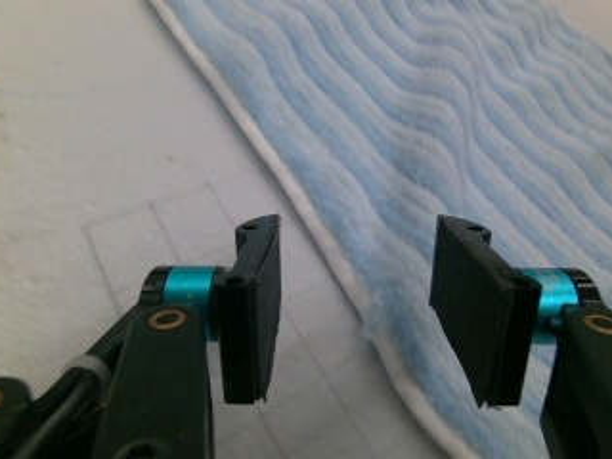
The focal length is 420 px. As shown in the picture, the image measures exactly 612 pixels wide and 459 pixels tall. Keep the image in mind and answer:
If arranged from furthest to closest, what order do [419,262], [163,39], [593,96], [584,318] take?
[593,96], [163,39], [419,262], [584,318]

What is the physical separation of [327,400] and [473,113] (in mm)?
156

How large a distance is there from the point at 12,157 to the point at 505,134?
7.88 inches

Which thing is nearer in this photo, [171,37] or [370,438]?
[370,438]

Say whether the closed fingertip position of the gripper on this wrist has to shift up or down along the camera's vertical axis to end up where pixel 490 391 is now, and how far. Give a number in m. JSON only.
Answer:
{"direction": "down", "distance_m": 0.022}

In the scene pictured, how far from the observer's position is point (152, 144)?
0.479ft

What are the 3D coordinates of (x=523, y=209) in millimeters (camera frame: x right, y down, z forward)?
(91, -8, 170)

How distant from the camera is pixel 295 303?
124 mm

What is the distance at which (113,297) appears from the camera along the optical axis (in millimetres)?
114

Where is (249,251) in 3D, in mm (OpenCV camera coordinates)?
(-11, 4, 84)

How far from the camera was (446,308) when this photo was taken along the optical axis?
94mm

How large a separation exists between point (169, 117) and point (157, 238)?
2.09 inches

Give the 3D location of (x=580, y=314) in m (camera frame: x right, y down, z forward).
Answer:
(0.046, 0.014, 0.067)

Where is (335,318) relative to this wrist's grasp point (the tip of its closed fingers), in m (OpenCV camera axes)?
(-0.004, 0.019, 0.011)

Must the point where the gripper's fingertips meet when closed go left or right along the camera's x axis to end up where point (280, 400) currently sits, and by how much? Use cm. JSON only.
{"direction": "left", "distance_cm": 2.0}

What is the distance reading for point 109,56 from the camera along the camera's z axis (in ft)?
0.55

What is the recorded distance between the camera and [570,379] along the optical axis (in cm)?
6.3

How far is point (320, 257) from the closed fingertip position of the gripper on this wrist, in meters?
0.02

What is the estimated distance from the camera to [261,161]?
0.15 meters

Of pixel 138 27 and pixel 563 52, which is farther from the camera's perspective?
pixel 563 52

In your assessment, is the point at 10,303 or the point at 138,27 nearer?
the point at 10,303

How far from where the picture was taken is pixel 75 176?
13.2 cm

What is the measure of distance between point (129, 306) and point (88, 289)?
0.039ft

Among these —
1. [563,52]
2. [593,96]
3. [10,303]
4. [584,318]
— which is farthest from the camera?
[563,52]

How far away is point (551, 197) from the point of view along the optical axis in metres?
0.18

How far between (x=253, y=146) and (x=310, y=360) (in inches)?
3.21

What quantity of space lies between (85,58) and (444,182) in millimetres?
150
